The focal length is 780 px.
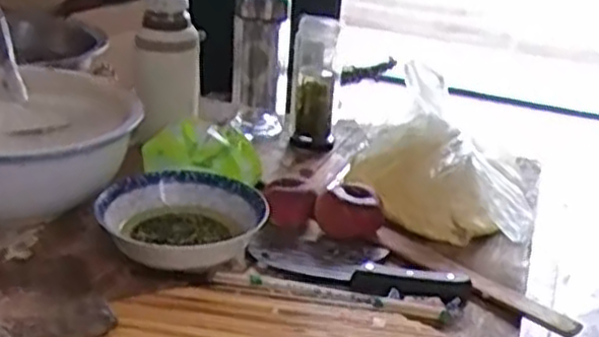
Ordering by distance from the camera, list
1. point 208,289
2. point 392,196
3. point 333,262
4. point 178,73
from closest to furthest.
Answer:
1. point 208,289
2. point 333,262
3. point 392,196
4. point 178,73

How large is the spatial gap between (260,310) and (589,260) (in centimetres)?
149.9

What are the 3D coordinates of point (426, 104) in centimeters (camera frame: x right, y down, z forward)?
(16.8, -8.5, 102.5)

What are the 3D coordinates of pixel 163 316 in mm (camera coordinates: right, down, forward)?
(-126, 137, 725)

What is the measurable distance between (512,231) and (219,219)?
1.094ft

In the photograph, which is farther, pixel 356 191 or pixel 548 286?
pixel 548 286

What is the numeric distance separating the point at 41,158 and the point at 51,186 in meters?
0.066

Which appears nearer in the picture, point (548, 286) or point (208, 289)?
point (208, 289)

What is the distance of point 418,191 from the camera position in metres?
0.945

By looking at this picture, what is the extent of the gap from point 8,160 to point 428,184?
479 millimetres

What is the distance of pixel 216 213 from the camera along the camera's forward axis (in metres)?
0.906

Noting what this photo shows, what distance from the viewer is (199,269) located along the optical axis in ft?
2.599

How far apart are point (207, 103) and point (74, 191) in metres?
0.350

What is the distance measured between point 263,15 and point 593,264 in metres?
1.252

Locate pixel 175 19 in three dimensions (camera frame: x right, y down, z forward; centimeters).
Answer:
(-17.7, -21.1, 111.0)

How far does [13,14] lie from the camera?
5.390ft

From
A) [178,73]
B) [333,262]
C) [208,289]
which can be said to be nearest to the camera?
[208,289]

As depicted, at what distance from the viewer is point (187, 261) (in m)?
0.795

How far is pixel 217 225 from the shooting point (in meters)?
0.916

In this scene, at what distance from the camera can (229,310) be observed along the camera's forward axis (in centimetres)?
73.7

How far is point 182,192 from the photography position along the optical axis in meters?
0.920

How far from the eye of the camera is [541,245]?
202.7 cm

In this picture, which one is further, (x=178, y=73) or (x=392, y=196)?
(x=178, y=73)
